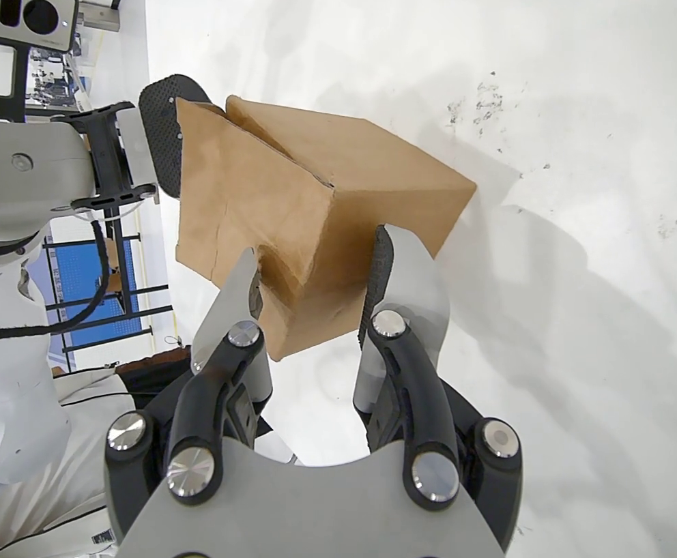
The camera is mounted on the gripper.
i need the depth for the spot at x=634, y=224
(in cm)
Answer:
9.9 cm
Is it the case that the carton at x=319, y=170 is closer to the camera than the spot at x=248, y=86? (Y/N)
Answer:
Y
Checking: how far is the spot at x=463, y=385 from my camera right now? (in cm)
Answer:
16.1 cm
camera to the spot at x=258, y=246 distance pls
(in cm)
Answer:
12.2 cm
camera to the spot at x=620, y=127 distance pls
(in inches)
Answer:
3.8 in
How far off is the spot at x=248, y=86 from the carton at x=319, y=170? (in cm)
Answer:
22.4 cm
